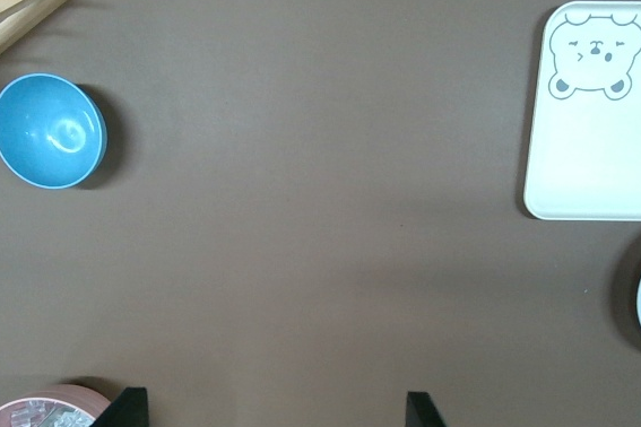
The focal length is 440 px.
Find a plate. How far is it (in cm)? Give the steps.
Pixel: (597, 134)
Endpoints: (594, 1), (594, 219)
Apparent size = 219 - 1 = 218 px
True size ~ 27.0 cm
Depth = focal length * true size / apparent size = 440 * 27.0 / 218 = 54.5 cm
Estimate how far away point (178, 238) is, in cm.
60.4
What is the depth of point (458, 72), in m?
0.552
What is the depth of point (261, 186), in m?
0.587
